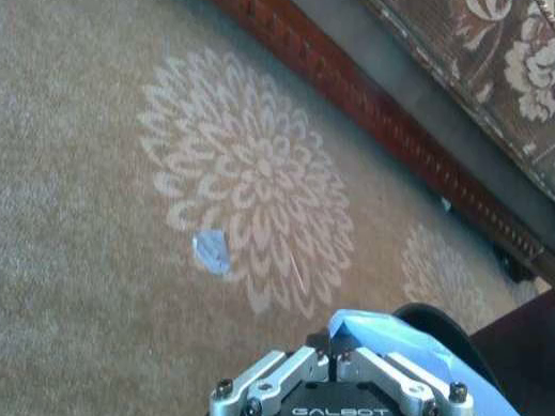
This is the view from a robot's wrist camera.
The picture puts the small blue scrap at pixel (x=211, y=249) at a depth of 50 cm.
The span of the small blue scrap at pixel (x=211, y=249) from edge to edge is 5 cm.
